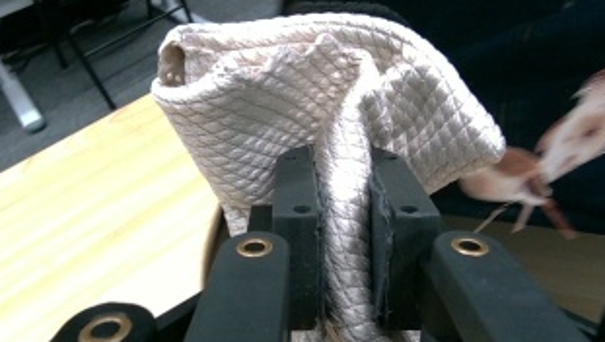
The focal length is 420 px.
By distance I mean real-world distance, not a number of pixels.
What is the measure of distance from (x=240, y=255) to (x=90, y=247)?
29.1 cm

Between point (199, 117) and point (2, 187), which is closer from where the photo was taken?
point (199, 117)

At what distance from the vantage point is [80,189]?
1.186 ft

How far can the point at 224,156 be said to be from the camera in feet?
0.363

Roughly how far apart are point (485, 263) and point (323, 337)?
42 mm

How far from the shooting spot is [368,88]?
0.107 meters

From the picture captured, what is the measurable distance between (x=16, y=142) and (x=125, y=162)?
4.408ft

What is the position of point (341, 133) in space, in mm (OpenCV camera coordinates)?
(10, -9, 105)

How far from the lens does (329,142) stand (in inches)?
4.14

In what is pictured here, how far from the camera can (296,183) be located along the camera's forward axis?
95mm

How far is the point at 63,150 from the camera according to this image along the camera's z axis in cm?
39.9

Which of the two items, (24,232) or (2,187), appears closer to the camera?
(24,232)

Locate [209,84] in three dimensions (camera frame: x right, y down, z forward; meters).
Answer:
(-0.022, -0.021, 0.103)

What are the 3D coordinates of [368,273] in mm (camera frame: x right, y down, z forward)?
(15, 23, 93)

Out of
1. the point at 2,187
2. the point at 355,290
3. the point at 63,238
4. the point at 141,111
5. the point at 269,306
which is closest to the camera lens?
the point at 269,306

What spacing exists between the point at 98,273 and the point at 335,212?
0.265 meters

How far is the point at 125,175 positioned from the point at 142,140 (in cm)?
4.5

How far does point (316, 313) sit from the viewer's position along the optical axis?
3.37 inches

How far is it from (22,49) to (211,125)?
6.852ft

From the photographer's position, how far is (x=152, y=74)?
5.379ft

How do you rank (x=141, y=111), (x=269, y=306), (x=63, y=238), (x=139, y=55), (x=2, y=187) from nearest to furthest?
(x=269, y=306), (x=63, y=238), (x=2, y=187), (x=141, y=111), (x=139, y=55)

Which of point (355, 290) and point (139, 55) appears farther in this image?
point (139, 55)

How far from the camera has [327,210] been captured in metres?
0.097
